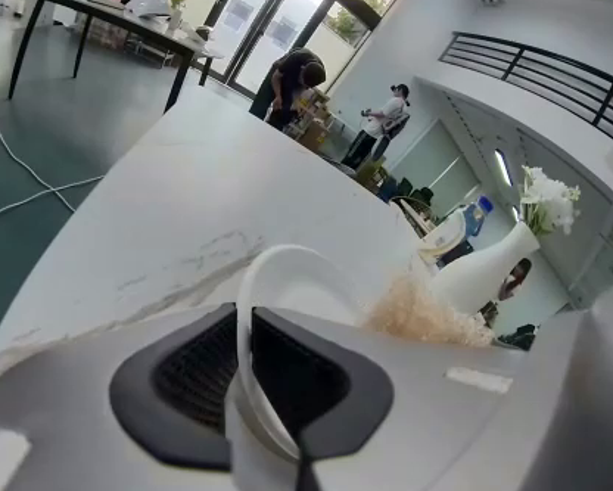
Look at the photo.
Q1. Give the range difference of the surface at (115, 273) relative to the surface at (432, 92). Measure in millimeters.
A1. -3899

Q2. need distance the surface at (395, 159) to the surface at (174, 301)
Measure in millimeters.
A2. 5716

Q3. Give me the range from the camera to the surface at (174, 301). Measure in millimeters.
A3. 109

